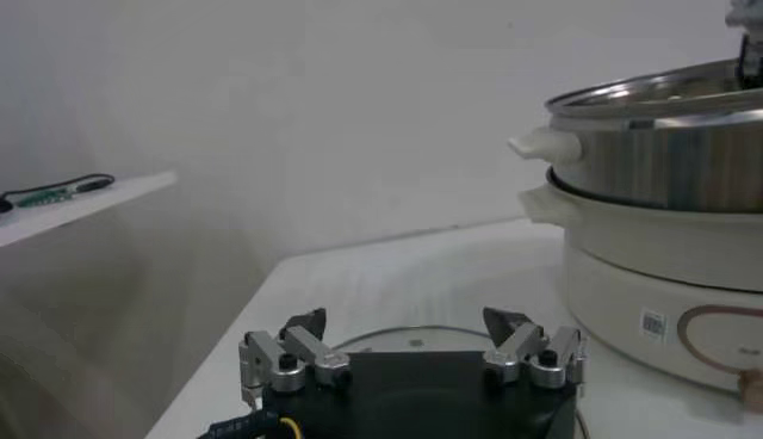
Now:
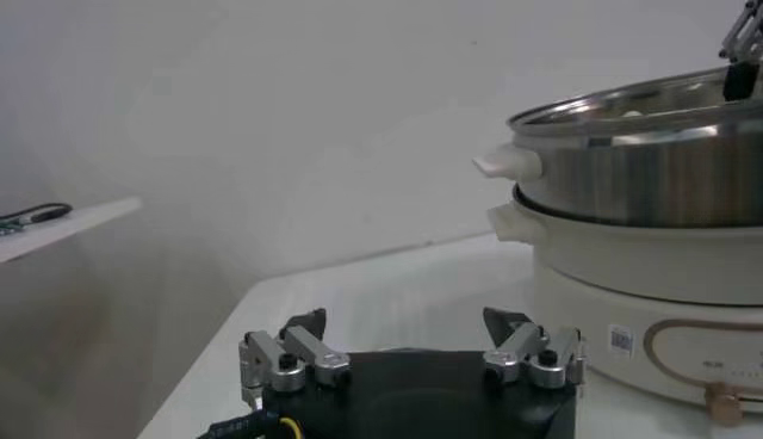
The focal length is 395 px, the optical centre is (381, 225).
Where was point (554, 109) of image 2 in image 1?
[595, 92]
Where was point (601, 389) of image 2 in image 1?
[629, 373]
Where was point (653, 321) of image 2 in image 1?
[689, 306]
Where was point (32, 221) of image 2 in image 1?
[78, 190]
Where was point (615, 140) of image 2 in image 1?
[658, 122]
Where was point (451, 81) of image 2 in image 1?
[485, 63]
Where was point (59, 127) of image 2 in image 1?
[101, 102]
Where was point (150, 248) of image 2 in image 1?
[184, 222]
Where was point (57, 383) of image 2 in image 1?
[97, 346]
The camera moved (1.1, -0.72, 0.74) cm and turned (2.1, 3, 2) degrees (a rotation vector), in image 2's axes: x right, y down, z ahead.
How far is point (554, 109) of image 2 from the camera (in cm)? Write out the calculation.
Match in image 1: (595, 92)
Lens distortion: small
Corrected for the turn = (595, 92) rotated by (-2.1, -3, -2) degrees = (562, 104)
Parallax in x = 562 - 554 = 8 px, too small to triangulate
Depth ≈ 42.9 cm
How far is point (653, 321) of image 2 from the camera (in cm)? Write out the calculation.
Match in image 1: (689, 306)
Lens distortion: small
Corrected for the turn = (689, 306) rotated by (-2.1, -3, -2) degrees = (662, 308)
Parallax in y = 308 - 321 = -13 px
Pixels from centre = 308 - 225 = 83 px
Depth = (focal length * move down - pixels from centre * move ahead) / parallax = (395 * (-0.72) - 83 * 0.74) / (-13) = (-284.4 - 61.42) / (-13) = -345.82 / (-13) = 26.6 cm
